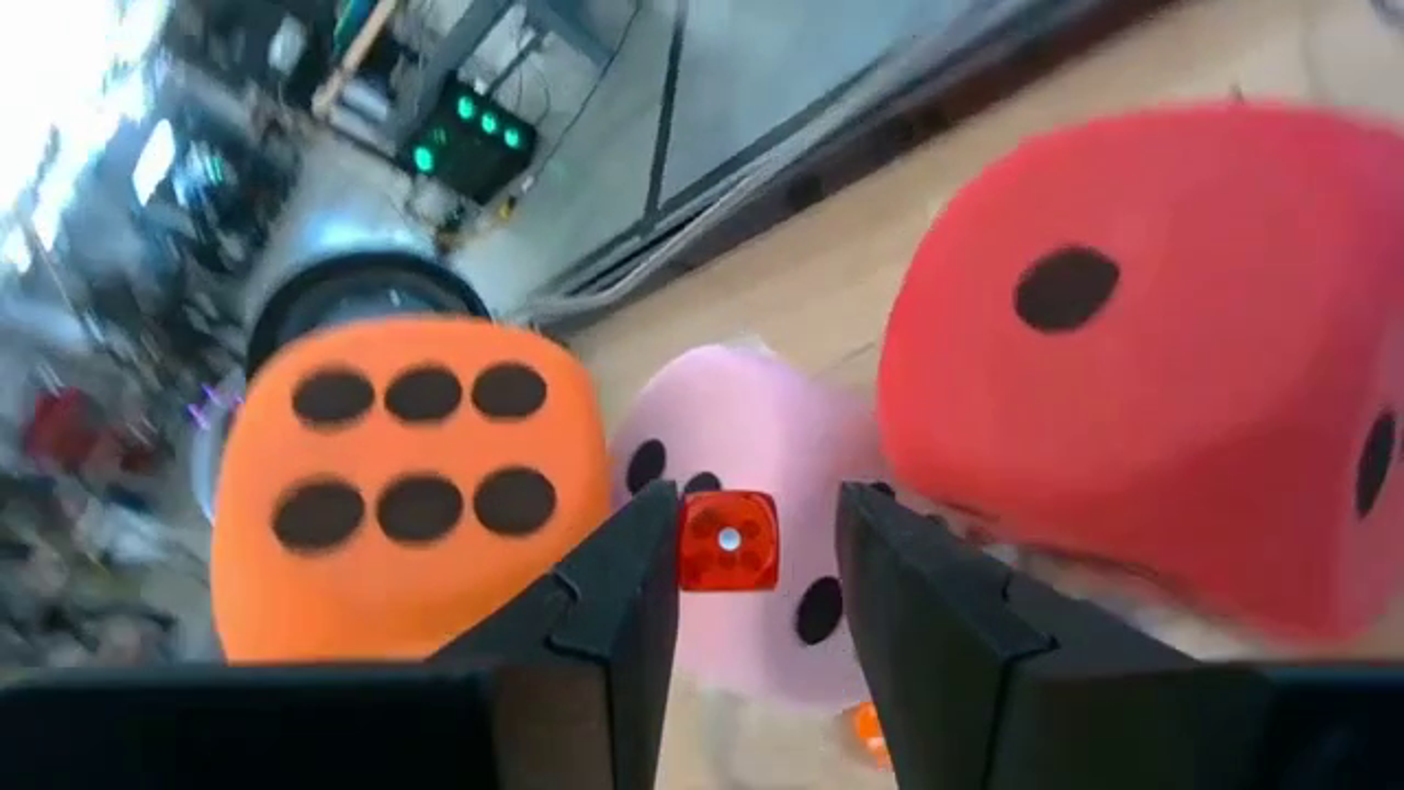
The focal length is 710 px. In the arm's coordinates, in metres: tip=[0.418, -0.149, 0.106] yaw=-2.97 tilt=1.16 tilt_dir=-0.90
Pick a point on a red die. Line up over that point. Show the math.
Red die: pixel (1163, 374)
Spot straight below the gripper: (766, 513)
Offset right in the image ≈ 0.050 m
Offset up in the image ≈ 0.018 m
Image right, in the arm's axes = (cos(yaw), sin(yaw)) = (cos(-2.97), sin(-2.97)) = (-0.985, -0.171)
Image up, in the arm's axes = (-sin(yaw), cos(yaw)) = (0.171, -0.985)
Move = offset right · image right + offset up · image up = 0.050 · (-0.985, -0.171) + 0.018 · (0.171, -0.985) = (-0.046, -0.026) m
Goal = tip + move = (0.418, -0.149) + (-0.046, -0.026) = (0.372, -0.175) m
Length of the move = √((-0.046)² + (-0.026)²) = 0.053 m
Already lined up (within 0.02 m)? 0.053 ≥ 0.02, so no
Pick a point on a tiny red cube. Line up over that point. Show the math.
Tiny red cube: pixel (725, 540)
Spot straight below the gripper: (766, 513)
Offset right in the image ≈ -0.001 m
Offset up in the image ≈ -0.006 m
Image right, in the arm's axes = (cos(yaw), sin(yaw)) = (cos(-2.97), sin(-2.97)) = (-0.985, -0.171)
Image up, in the arm's axes = (-sin(yaw), cos(yaw)) = (0.171, -0.985)
Move = offset right · image right + offset up · image up = -0.001 · (-0.985, -0.171) + (-0.006) · (0.171, -0.985) = (0.000, 0.006) m
Goal = tip + move = (0.418, -0.149) + (0.000, 0.006) = (0.418, -0.143) m
Length of the move = √(0.000² + 0.006²) = 0.006 m
Already lined up (within 0.02 m)? 0.006 < 0.02, so yes
